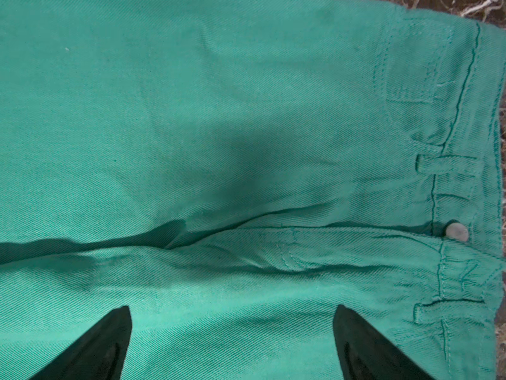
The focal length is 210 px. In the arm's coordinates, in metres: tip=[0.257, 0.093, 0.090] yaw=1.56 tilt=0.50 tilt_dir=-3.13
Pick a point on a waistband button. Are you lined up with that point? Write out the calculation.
Waistband button: pixel (457, 232)
Going straight down, the gripper lands at: (231, 270)
Error right in the image: about 0.186 m
Error up in the image: about 0.026 m
Image right, in the arm's axes = (cos(yaw), sin(yaw)) = (cos(1.56), sin(1.56)) = (0.011, 1.000)
Image up, in the arm's axes = (-sin(yaw), cos(yaw)) = (-1.000, 0.011)
Move = error right * image right + error up * image up = 0.186 * (0.011, 1.000) + 0.026 * (-1.000, 0.011) = (-0.024, 0.186) m
New position = tip + move = (0.257, 0.093) + (-0.024, 0.186) = (0.233, 0.279) m
Distance to move = sqrt((-0.024)^2 + 0.186^2) = 0.188 m
Lined up (within 0.02 m)? 0.188 >= 0.02, so no
